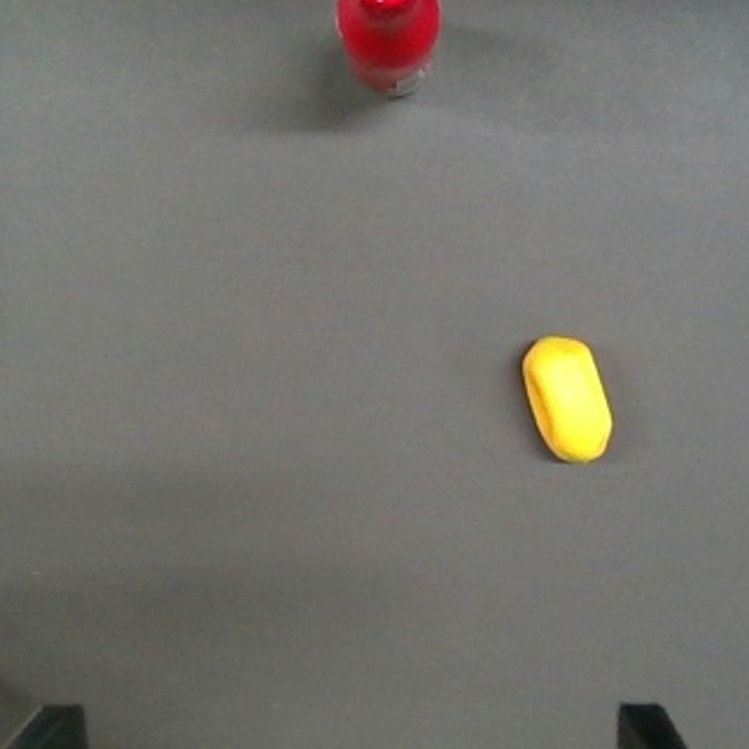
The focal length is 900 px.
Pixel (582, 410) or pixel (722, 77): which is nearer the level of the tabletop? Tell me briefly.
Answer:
Of pixel (582, 410) and pixel (722, 77), pixel (722, 77) is lower.
